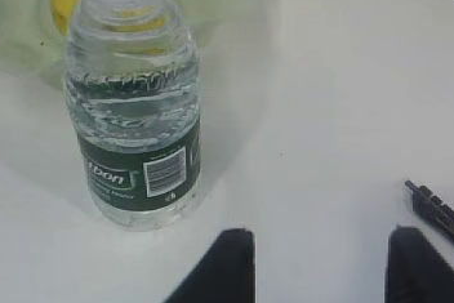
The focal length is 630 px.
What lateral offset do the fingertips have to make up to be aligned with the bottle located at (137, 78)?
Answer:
Left by 73 mm
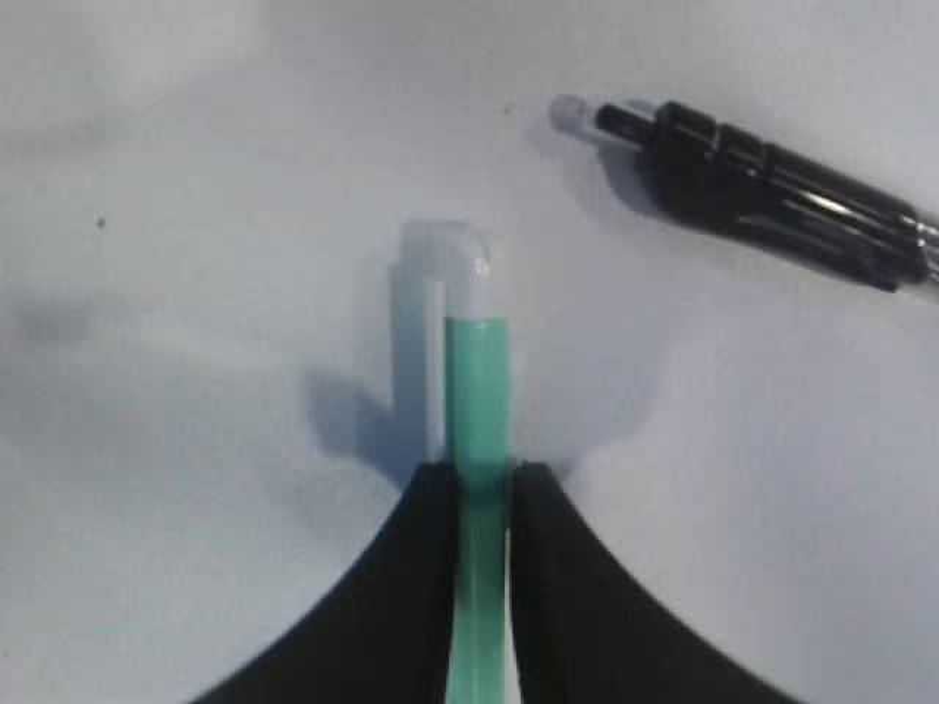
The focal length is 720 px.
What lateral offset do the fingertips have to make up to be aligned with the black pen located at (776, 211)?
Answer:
Right by 45 mm
